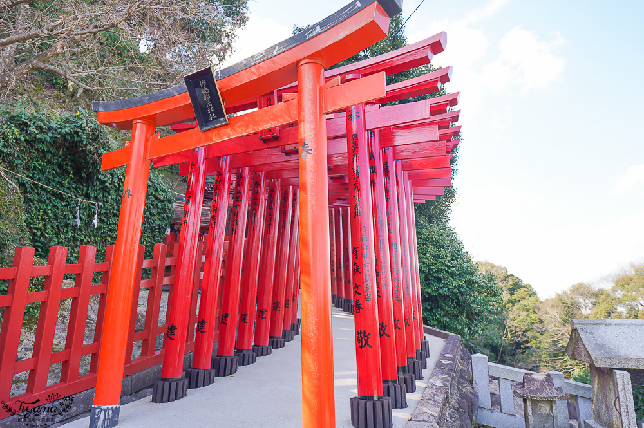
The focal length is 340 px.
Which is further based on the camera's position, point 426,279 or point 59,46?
point 426,279

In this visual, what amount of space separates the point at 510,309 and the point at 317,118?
73.2 feet

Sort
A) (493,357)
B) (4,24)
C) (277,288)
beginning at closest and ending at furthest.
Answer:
(277,288) → (4,24) → (493,357)

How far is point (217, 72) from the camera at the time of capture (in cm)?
337

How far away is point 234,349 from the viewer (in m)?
4.90

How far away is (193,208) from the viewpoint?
442 centimetres

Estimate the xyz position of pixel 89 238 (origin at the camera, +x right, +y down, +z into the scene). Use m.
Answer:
(-5.80, 0.61, 8.44)

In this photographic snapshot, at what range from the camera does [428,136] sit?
13.8 feet

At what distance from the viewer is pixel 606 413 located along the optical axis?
3562 millimetres

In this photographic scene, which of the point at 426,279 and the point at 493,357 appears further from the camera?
the point at 493,357

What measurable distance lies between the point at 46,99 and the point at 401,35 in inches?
516

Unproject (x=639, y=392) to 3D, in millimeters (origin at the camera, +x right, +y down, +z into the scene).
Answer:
(3691, 2084, 3932)

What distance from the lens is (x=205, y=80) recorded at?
10.8ft

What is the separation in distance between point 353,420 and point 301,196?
228 cm

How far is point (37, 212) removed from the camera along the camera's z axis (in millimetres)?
7578

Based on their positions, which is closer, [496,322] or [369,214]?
[369,214]

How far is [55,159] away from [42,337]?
6750 mm

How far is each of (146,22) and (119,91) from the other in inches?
149

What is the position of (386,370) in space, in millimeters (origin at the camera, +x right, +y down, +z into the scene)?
(708, 1713, 3697)

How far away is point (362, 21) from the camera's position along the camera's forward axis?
8.36 feet

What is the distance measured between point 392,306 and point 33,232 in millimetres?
8047

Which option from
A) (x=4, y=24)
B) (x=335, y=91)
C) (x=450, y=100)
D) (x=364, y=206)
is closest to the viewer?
(x=335, y=91)

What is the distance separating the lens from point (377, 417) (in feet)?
10.3
